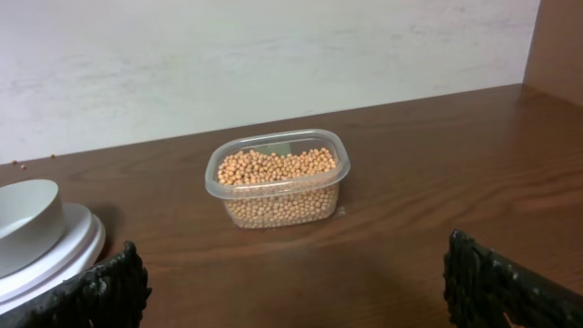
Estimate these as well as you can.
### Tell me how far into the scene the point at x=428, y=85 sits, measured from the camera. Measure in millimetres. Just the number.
628

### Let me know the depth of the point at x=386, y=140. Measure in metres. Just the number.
0.501

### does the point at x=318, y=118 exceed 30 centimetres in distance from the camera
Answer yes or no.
Yes

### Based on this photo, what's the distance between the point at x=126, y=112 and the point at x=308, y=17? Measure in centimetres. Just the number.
38.6

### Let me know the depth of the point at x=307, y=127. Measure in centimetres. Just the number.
58.1

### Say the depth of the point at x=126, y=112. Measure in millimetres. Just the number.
578

